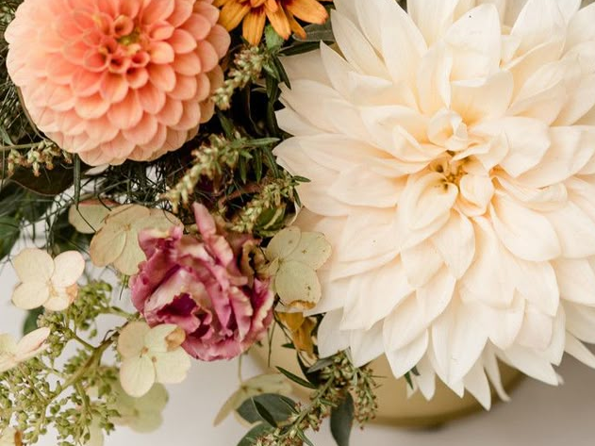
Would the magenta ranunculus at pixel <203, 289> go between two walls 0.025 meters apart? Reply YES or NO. NO
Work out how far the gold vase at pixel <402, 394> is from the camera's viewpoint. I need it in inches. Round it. About 26 inches.
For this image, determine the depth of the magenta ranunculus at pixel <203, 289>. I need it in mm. I'd say 545 millimeters.
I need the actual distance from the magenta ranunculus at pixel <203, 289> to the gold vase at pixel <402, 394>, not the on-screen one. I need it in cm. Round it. Approximately 16 centimeters.
